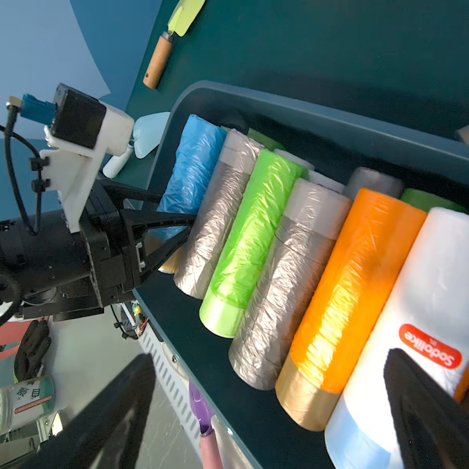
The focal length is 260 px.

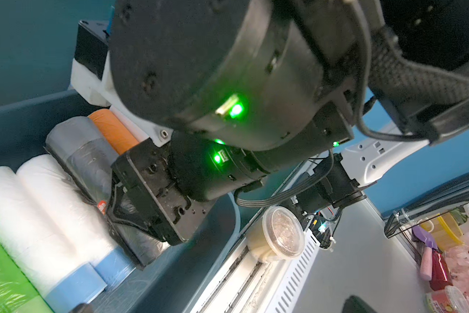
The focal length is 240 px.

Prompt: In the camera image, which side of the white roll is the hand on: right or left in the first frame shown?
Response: left

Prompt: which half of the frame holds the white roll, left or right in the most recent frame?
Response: left

